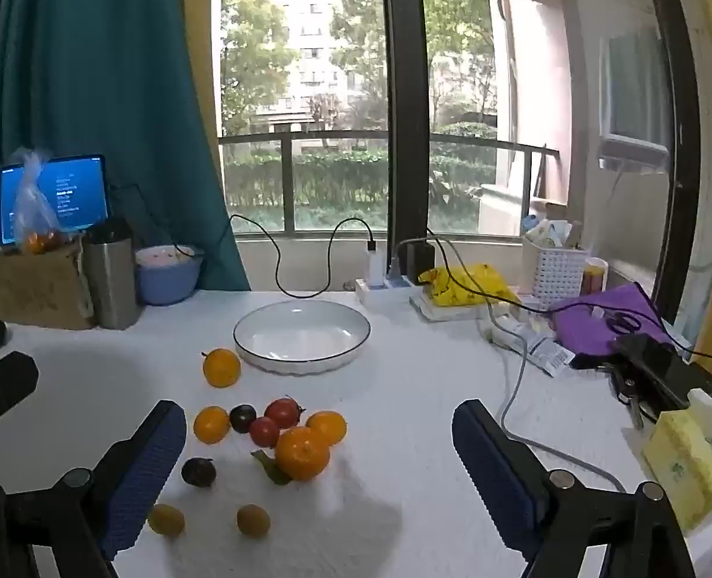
Give the depth of the surface at (497, 52) relative to the camera. A rough figure will do.
Around 1.8 m.
Check the photo: how much farther is the surface at (401, 318) than the surface at (53, 381)? A rough figure will do.
Around 0.2 m.
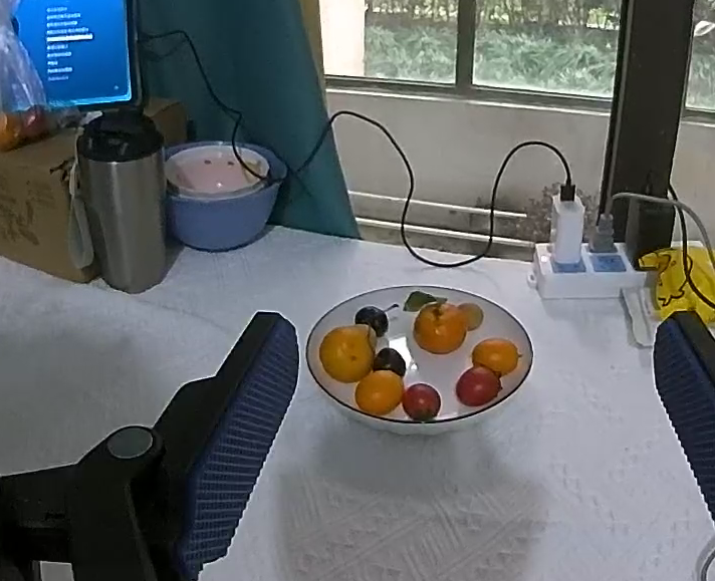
Give the depth of the surface at (621, 350) relative to the camera. A rough figure will do.
Around 0.5 m.
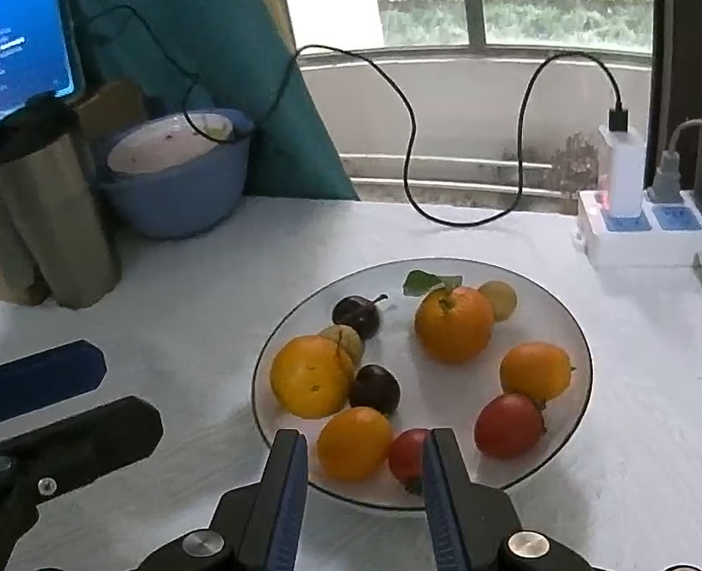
Give the depth of the surface at (491, 337) relative to the camera. A rough figure will do.
Around 0.3 m.
